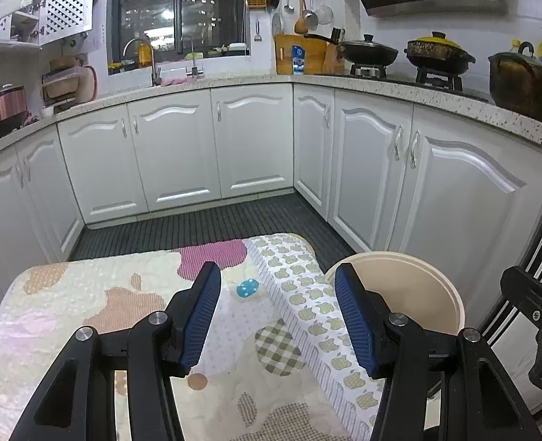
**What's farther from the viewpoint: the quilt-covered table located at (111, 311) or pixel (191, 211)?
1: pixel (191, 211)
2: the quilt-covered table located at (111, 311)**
1

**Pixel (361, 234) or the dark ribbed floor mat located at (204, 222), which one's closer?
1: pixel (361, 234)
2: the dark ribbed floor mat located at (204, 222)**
1

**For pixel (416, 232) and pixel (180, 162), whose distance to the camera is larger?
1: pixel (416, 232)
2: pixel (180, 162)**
2

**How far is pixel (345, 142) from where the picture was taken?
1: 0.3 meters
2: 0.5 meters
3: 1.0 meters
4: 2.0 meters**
3

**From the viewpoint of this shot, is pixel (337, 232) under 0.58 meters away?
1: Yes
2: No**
2

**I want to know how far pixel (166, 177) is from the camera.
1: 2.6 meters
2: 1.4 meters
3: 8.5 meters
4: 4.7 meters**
2

